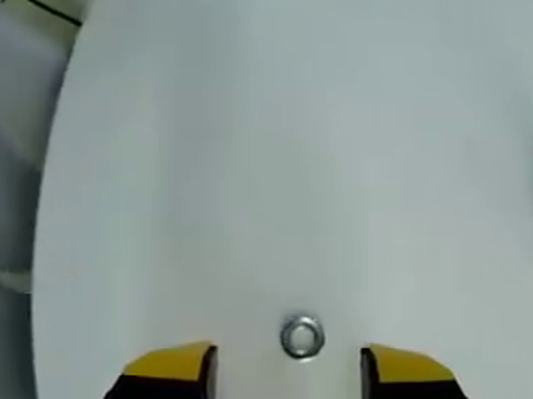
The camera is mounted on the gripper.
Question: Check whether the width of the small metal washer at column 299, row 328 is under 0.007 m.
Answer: No

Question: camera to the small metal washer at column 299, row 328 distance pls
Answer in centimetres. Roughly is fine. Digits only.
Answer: 14

